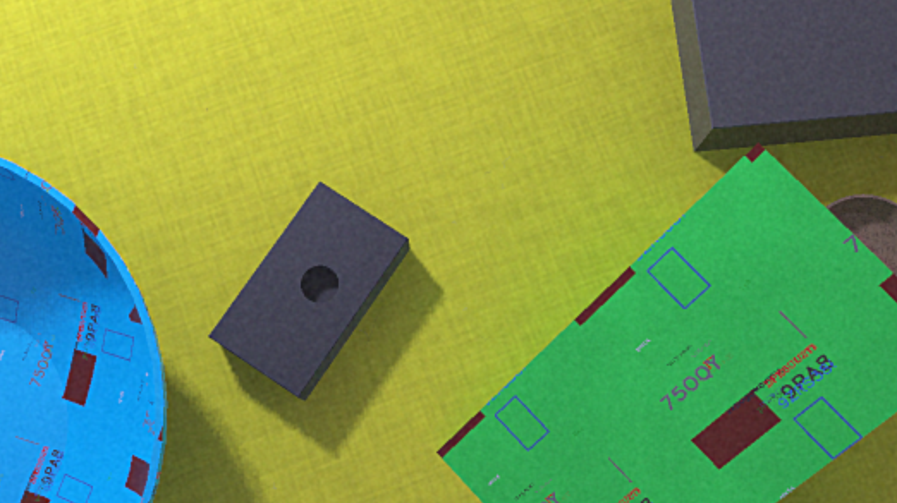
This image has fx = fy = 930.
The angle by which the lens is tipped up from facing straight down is 13 deg.
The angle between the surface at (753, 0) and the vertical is 90 deg.
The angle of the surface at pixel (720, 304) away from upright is 58 deg.
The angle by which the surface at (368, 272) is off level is 1 deg.
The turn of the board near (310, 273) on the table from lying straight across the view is 56 deg.
